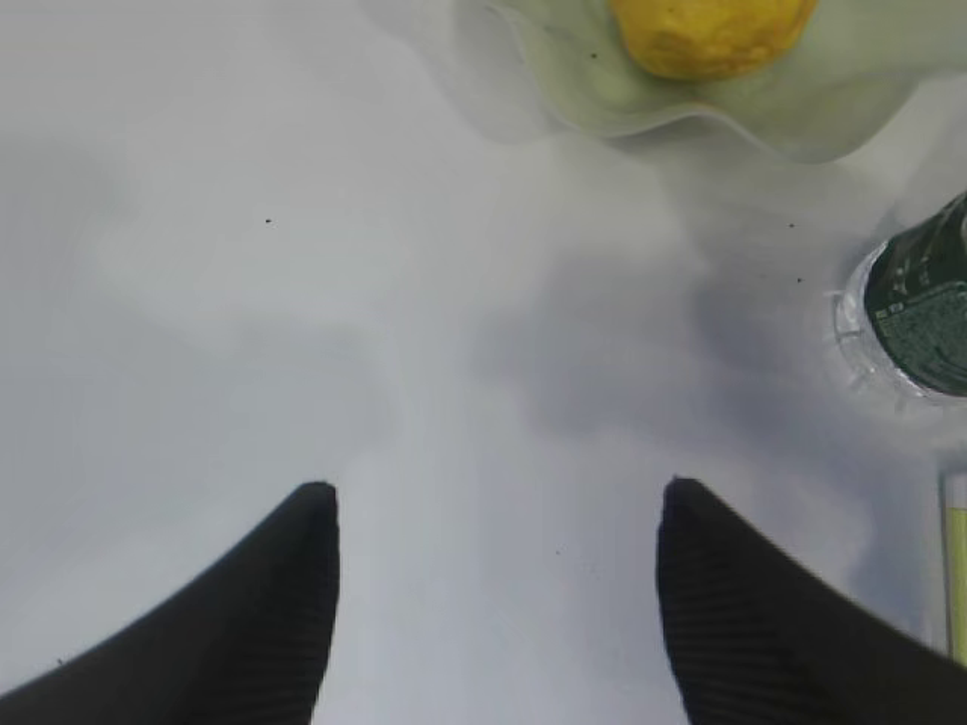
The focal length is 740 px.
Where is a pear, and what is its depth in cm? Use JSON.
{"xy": [703, 30], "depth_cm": 24.8}
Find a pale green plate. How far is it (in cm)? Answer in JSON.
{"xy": [845, 104], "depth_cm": 24.9}
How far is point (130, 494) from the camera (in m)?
0.25
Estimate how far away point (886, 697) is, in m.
0.06
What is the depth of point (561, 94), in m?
0.25
